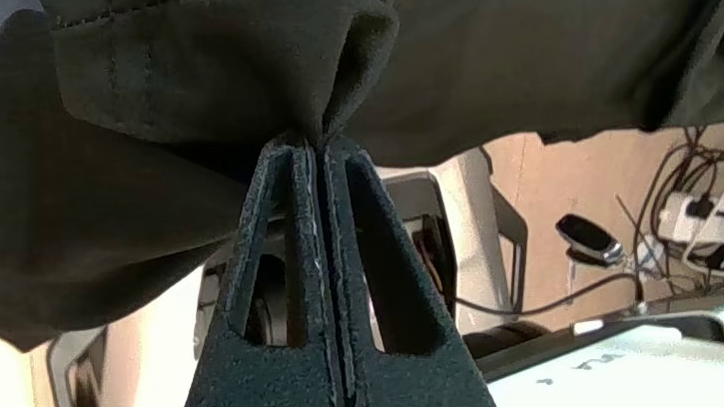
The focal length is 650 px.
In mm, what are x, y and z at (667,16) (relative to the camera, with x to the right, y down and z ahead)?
(149, -93, 343)

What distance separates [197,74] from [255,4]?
20 millimetres

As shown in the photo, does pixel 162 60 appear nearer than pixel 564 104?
Yes

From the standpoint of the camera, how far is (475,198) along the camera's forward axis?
794 millimetres

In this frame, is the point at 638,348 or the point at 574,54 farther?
the point at 638,348

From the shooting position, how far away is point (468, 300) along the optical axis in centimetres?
81.2

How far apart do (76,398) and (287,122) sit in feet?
1.973

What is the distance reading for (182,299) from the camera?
620mm

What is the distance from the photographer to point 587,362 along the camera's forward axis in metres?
0.437

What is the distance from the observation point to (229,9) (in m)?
0.116

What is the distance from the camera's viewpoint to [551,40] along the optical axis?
0.317m

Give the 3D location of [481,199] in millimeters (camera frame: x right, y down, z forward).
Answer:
(138, -6, 803)

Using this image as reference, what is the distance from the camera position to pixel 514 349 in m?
0.474

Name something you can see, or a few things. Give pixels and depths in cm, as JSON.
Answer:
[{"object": "garment", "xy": [216, 32], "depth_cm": 12.0}]

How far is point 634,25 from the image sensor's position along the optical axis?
13.26 inches

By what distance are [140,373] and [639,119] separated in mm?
473

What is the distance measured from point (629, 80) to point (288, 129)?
29.3 centimetres
